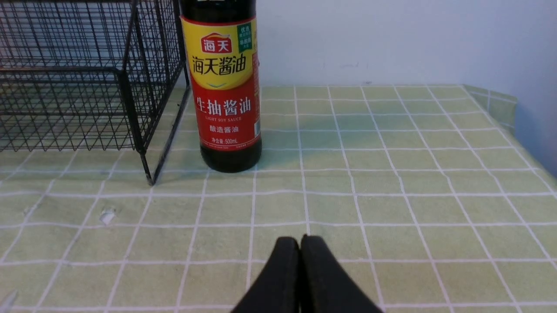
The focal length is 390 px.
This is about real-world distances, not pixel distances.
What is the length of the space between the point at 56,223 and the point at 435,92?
490 millimetres

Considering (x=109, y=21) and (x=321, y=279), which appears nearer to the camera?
(x=321, y=279)

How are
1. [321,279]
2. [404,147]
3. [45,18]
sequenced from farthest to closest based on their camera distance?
[45,18], [404,147], [321,279]

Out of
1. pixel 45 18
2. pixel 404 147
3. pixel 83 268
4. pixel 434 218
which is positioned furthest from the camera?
pixel 45 18

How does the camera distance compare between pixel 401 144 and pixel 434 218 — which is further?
pixel 401 144

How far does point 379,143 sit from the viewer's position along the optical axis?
45.4cm

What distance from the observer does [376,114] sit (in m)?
0.511

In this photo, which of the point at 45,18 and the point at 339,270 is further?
the point at 45,18

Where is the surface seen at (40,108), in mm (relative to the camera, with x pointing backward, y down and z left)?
(-512, -71, 318)

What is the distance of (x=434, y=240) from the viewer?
328mm

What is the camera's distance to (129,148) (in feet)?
1.434

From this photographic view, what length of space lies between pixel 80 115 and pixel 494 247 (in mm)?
467

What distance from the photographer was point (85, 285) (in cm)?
29.1

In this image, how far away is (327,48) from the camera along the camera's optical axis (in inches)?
21.85

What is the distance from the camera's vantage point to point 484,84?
59.3 centimetres

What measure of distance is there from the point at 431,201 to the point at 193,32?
25.5cm

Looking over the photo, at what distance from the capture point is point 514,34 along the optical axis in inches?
21.65

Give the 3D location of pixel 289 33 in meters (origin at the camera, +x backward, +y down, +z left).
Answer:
(-0.540, -0.178, -0.004)

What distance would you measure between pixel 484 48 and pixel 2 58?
0.673 m

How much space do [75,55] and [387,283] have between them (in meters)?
0.510

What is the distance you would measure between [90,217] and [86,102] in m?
0.230

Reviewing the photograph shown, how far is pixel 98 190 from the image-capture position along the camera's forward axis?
381mm

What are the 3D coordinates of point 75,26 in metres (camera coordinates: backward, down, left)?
(-0.530, -0.183, 0.282)
